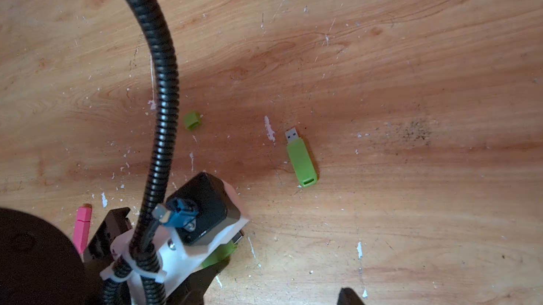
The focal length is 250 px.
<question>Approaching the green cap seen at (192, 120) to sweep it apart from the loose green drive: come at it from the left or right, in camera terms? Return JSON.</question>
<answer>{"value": "right"}</answer>
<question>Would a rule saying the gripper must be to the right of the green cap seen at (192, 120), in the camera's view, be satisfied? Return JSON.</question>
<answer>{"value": "yes"}</answer>
